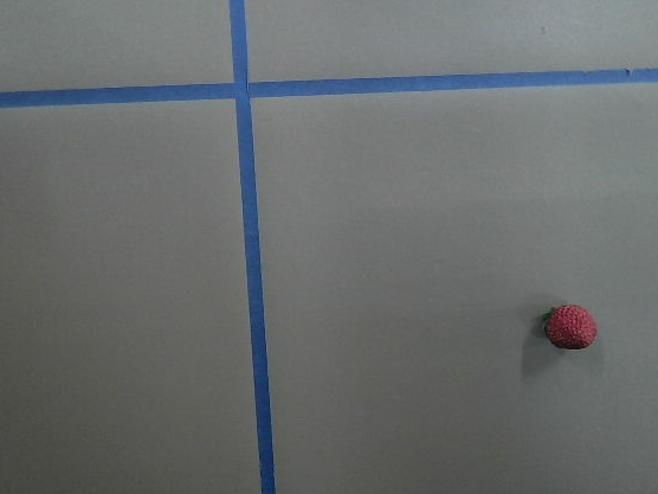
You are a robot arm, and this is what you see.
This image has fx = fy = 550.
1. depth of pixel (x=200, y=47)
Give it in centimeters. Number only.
35.6
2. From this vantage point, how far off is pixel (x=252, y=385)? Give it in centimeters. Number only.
36.8
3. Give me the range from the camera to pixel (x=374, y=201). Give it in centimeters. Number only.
37.0
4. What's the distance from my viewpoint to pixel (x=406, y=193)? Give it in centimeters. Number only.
37.2
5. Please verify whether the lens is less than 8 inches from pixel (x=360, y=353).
no
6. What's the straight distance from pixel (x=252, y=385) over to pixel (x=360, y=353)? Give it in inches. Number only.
3.0
